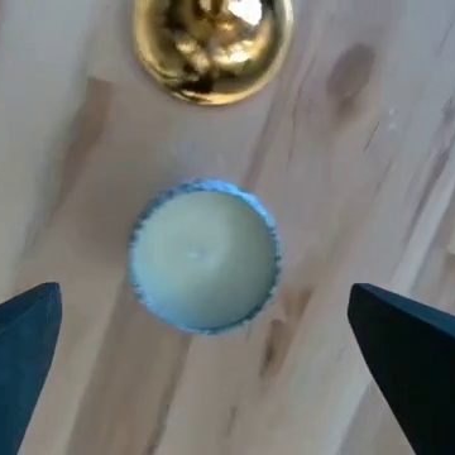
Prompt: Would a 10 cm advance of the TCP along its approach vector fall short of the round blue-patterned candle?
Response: no

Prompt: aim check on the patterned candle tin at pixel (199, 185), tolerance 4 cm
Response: yes

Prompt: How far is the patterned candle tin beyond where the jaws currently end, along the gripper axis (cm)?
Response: 5.9

